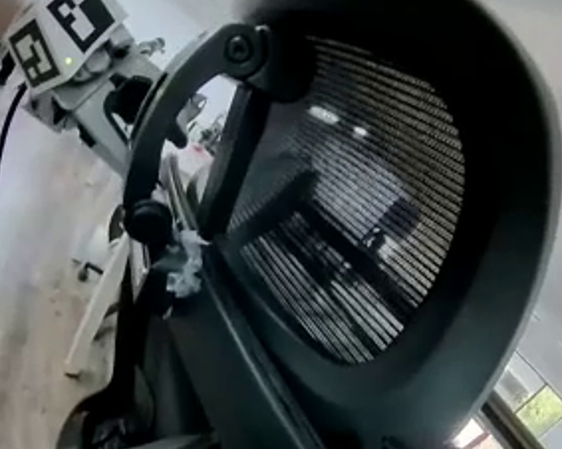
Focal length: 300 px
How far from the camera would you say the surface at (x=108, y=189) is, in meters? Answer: 2.484 meters
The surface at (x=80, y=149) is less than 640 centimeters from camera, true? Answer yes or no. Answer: yes
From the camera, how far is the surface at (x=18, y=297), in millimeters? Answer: 1060 millimeters
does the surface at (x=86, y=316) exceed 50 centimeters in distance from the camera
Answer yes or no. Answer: yes
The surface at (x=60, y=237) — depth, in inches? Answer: 62.2 inches
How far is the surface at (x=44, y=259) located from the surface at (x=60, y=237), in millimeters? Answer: 256 millimeters
